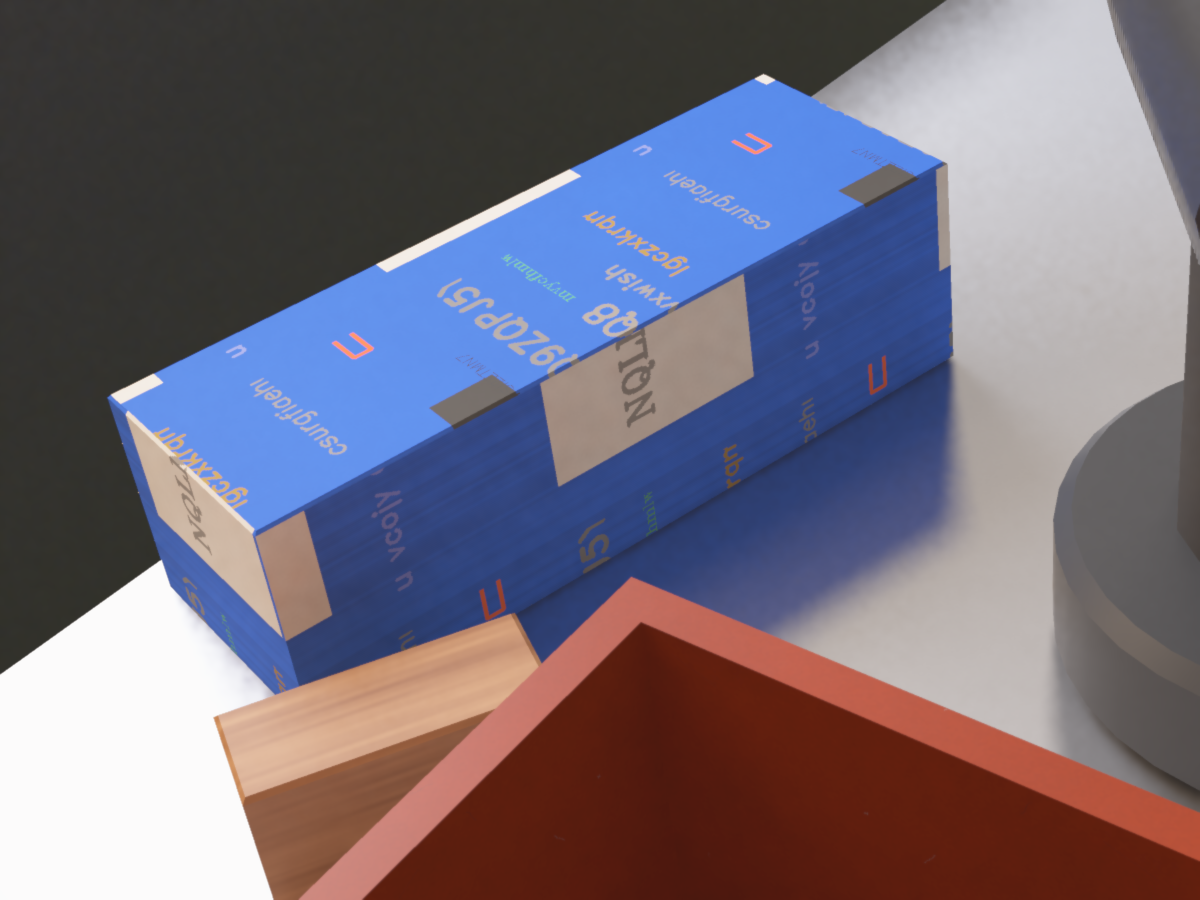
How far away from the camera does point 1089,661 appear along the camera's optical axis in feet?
1.536

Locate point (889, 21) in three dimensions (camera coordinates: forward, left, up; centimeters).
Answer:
(107.7, -14.5, 21.5)

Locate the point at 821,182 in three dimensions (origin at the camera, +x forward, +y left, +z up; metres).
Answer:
(0.553, -0.057, 0.069)

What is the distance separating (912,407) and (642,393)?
91 millimetres

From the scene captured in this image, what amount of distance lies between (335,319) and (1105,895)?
0.279 meters

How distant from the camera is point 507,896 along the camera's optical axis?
1.100 feet

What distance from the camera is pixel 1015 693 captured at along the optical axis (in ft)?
1.602

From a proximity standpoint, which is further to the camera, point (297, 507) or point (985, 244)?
point (985, 244)

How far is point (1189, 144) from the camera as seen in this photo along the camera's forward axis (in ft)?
1.214

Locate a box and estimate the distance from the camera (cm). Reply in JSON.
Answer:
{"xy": [541, 382], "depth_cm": 50.0}

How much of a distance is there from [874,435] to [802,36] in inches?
19.56

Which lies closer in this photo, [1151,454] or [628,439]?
[1151,454]

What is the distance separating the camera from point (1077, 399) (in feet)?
1.871

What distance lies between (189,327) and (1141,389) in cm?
37.4

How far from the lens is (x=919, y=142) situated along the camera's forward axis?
2.245ft

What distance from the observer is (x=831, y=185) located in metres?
0.551

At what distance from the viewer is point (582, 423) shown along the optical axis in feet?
1.688

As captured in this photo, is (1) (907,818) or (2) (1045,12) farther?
(2) (1045,12)
